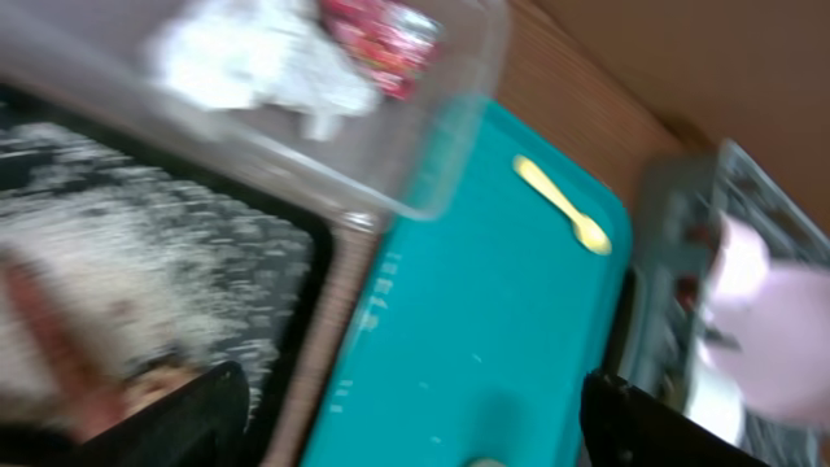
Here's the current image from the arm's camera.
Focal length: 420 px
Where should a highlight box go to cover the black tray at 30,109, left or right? left
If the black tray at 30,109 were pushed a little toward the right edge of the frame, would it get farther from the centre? no
